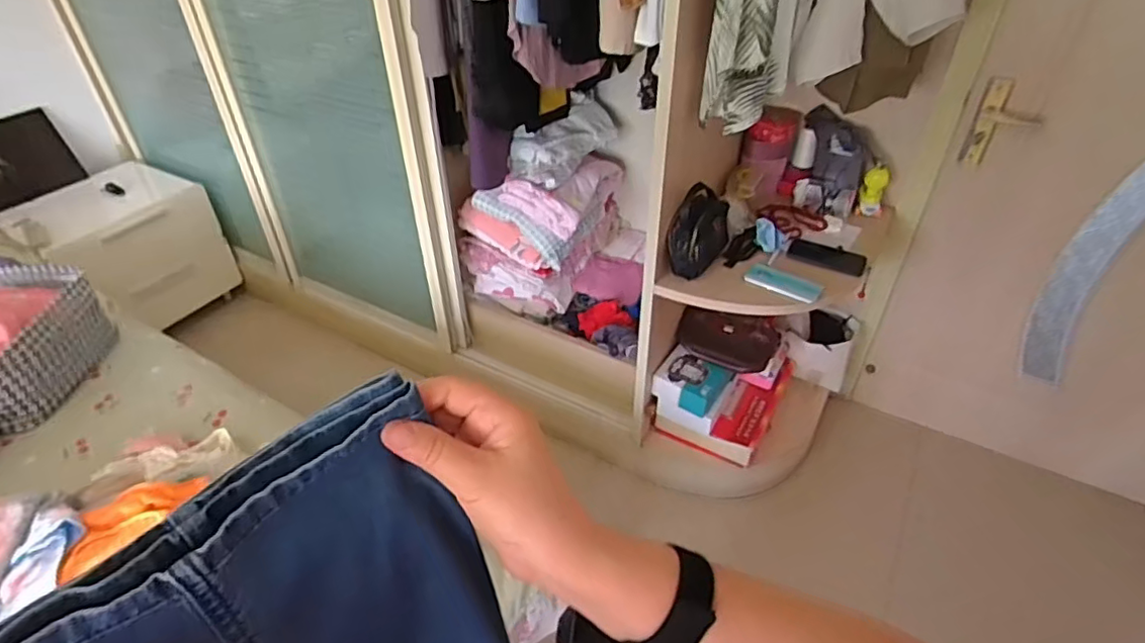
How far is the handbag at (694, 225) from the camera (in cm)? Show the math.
Endpoints: (720, 196), (673, 273)
True size ~ 20.0 cm
Size in pixels = sqrt((720 - 673)**2 + (273 - 196)**2) = 90 px
Focal length ~ 620 px
Distance from the camera = focal length * true size / size in pixels = 620 * 20.0 / 90 = 137.8 cm
